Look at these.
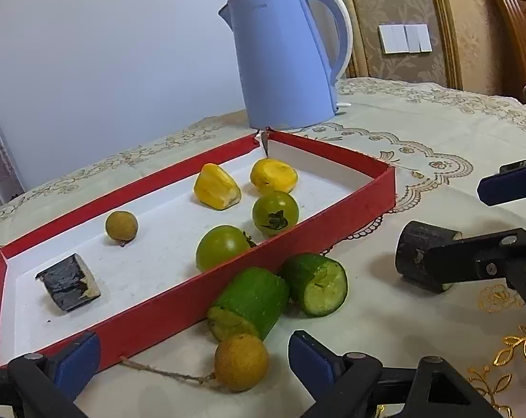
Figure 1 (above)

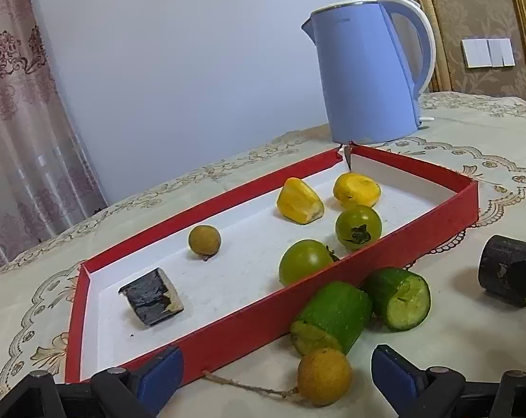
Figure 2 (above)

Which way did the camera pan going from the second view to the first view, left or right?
Right.
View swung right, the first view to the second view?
No.
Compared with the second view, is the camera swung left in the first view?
No.
